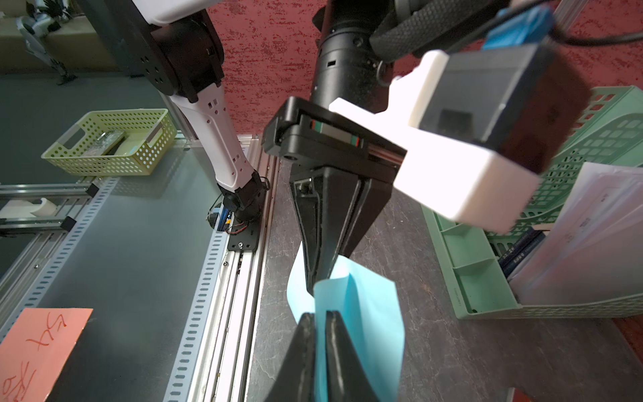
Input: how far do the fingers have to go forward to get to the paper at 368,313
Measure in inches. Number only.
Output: 0.3
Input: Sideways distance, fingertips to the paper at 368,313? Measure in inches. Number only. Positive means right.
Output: 0.9
